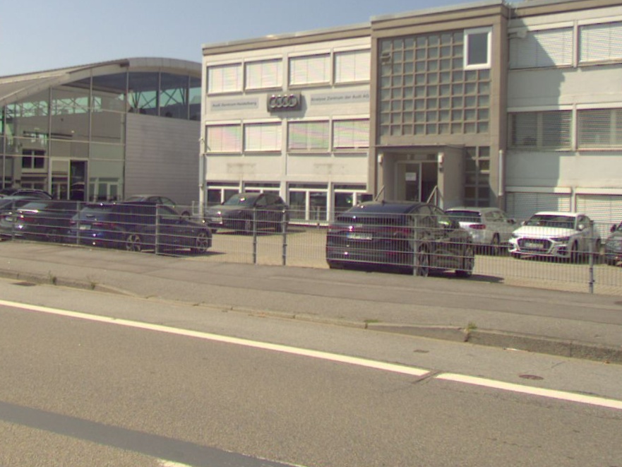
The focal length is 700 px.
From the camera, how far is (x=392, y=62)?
98.7 feet

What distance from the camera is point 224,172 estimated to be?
35738 mm

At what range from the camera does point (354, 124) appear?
106 feet

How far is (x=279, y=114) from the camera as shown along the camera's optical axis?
3386 centimetres

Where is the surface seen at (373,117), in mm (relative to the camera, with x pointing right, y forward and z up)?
(2584, 30492, 4805)

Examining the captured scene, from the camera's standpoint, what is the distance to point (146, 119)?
1745 inches

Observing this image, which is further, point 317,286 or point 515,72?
point 515,72

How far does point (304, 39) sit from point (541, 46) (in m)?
10.4

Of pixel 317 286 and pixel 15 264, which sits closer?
pixel 317 286

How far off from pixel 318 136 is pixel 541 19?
34.0ft

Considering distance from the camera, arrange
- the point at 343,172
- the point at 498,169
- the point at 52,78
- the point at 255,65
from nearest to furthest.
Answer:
the point at 498,169 < the point at 343,172 < the point at 255,65 < the point at 52,78

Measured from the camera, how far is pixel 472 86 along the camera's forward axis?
93.4ft

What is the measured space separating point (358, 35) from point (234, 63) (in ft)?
22.5

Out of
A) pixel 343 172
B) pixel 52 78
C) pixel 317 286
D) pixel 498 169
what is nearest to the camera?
pixel 317 286

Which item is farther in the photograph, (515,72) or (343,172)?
(343,172)

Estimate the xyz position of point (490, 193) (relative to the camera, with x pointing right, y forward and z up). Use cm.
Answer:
(813, 3463, 187)

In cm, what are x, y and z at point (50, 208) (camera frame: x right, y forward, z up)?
(-625, 1624, 55)

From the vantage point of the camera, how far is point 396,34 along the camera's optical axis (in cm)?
2980

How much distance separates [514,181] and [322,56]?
33.1ft

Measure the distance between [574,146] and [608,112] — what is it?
1618 mm

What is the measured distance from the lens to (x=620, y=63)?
26981 millimetres

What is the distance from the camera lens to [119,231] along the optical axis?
15121mm

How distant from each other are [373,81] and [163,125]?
1957 centimetres
